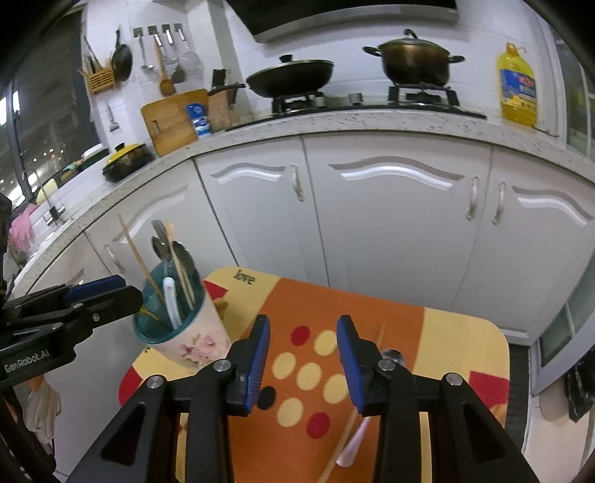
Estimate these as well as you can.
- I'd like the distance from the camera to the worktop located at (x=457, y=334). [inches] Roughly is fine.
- about 10 inches
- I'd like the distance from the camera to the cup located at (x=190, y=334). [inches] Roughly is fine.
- about 9 inches
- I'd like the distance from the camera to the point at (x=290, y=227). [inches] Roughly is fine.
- about 29 inches
